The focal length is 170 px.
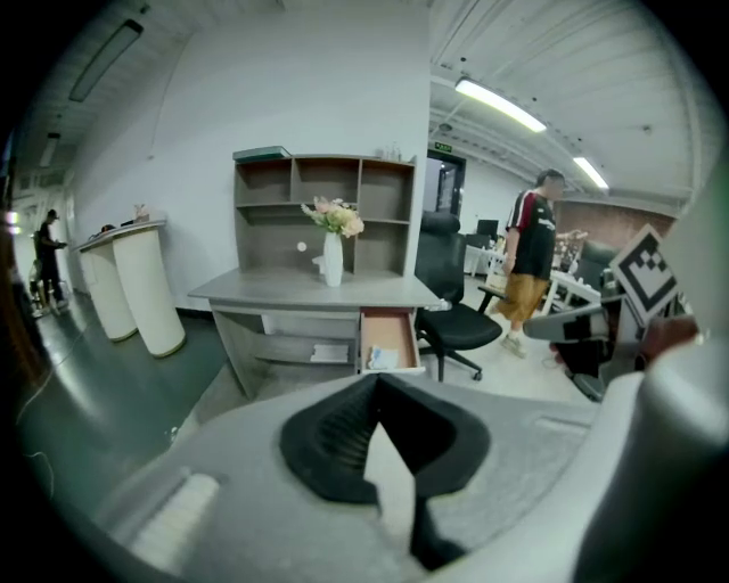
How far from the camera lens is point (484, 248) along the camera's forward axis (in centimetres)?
302.9

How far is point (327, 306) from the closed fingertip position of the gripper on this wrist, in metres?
0.564

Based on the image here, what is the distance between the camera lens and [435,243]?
1341 mm

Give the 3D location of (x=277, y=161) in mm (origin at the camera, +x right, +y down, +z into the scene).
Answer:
(-479, -652, 691)

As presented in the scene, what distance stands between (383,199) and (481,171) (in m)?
4.047

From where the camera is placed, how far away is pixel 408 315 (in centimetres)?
71.0

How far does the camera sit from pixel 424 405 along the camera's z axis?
68mm

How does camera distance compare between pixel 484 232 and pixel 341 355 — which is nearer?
pixel 341 355

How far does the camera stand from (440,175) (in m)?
3.638

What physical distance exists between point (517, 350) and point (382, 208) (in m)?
1.894

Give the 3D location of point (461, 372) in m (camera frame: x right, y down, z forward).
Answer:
(0.748, 0.697, 1.253)

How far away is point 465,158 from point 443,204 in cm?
120.2

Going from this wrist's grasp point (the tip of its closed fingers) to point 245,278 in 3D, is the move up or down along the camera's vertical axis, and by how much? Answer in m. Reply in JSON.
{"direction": "up", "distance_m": 0.107}

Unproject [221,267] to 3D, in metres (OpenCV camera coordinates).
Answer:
(-1.039, -0.154, 0.967)

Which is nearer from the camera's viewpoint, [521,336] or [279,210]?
[279,210]

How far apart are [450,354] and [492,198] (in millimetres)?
4137

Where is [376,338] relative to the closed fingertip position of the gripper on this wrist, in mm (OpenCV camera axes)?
(12, 151, 581)

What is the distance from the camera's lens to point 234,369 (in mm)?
769

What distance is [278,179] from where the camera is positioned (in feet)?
2.634

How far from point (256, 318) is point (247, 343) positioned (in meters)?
0.178

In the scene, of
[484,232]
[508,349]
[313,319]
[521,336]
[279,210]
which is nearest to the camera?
[279,210]

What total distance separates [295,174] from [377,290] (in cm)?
70.4

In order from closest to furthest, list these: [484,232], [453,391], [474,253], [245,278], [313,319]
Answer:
[453,391], [245,278], [313,319], [484,232], [474,253]

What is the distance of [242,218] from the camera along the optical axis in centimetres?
79.0

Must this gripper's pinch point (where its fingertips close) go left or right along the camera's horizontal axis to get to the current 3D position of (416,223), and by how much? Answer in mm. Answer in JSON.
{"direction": "right", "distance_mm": 261}

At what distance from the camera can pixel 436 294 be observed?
138.7cm

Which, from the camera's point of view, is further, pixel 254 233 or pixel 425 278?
pixel 425 278
